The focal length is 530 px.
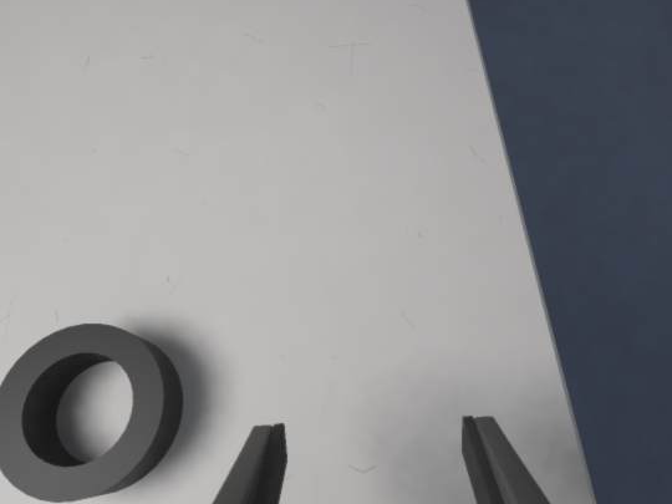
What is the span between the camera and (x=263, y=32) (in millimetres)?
227

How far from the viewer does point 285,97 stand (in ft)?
0.71

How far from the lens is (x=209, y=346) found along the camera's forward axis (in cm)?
18.3

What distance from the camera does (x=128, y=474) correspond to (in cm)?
15.4

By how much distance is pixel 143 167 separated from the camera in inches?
8.14

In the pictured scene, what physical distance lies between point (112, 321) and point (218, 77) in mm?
106

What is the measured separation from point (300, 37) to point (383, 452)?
0.17 metres

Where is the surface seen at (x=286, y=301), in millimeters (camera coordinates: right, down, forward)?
(-17, 17, 187)

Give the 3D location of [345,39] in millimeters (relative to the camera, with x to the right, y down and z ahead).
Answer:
(4, -92, 225)

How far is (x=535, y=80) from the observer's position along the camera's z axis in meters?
1.29

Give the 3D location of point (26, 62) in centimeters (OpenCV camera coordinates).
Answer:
(-13.1, -8.0, 22.5)

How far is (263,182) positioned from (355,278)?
52mm

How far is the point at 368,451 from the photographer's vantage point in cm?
17.0

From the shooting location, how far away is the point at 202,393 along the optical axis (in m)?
0.18

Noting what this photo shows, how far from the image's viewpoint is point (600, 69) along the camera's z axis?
4.267ft

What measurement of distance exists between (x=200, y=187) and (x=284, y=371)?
0.254ft
